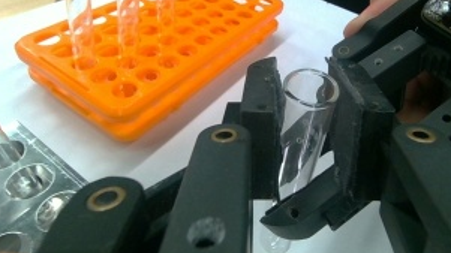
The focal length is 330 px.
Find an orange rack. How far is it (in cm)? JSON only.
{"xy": [125, 96], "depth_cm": 24.5}
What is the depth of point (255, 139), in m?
0.080
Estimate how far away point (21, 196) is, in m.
0.144
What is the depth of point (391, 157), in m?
0.072
